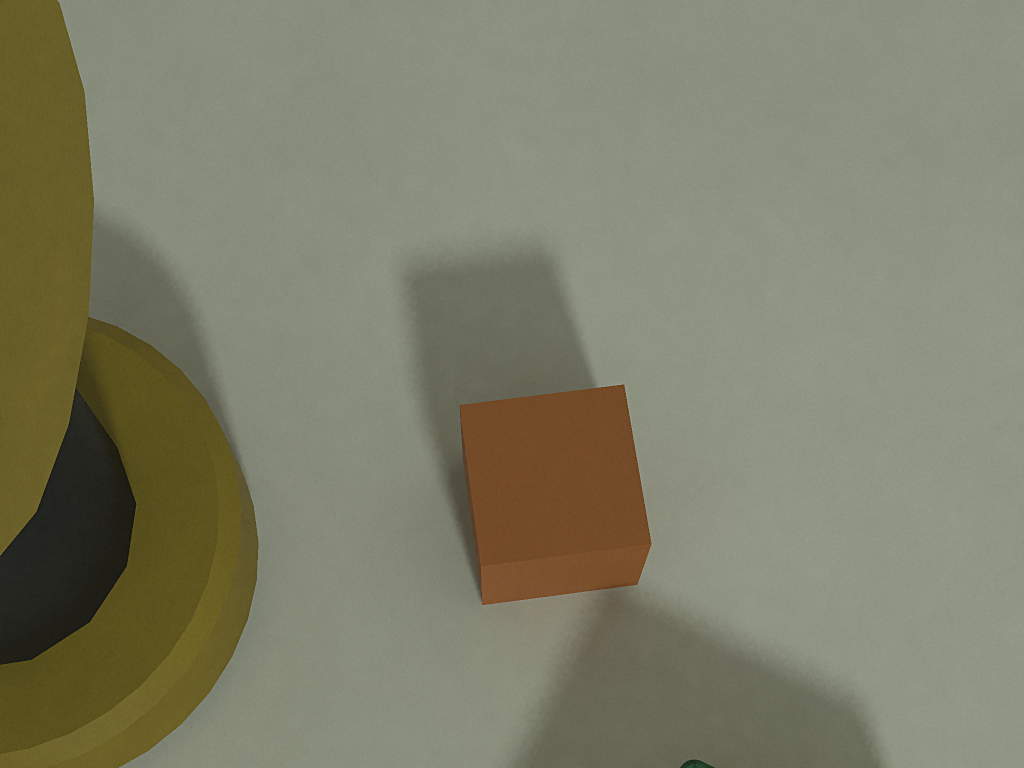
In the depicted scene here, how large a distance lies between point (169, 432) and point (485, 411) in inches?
2.67

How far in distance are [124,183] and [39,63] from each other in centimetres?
19.3

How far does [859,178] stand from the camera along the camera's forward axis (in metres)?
0.408

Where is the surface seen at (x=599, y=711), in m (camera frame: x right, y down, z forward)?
(0.020, 0.073, 0.360)

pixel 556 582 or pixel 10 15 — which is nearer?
pixel 10 15

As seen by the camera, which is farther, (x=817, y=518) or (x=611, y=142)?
(x=611, y=142)

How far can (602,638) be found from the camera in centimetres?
36.6

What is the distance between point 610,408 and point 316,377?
0.080 metres

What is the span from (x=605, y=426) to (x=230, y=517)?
8.2cm

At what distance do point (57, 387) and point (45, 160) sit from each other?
0.034m

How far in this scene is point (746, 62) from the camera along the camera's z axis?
42.0 centimetres

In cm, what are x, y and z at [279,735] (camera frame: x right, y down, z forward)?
(-5.2, 7.8, 35.8)

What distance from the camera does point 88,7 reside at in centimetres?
42.4

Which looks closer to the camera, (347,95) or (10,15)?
(10,15)

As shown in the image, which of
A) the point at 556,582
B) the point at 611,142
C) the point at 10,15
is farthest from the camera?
the point at 611,142

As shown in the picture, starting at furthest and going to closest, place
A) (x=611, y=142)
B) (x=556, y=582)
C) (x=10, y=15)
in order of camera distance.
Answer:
(x=611, y=142) → (x=556, y=582) → (x=10, y=15)

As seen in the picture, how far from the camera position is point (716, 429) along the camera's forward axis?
0.384m

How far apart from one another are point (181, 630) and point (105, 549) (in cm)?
2.5

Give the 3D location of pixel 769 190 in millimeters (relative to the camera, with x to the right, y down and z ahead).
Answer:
(65, -49, 407)

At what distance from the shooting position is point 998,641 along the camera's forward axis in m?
0.367

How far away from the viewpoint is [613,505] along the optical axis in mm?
340

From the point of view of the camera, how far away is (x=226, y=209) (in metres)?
0.404

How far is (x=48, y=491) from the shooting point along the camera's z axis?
280 mm
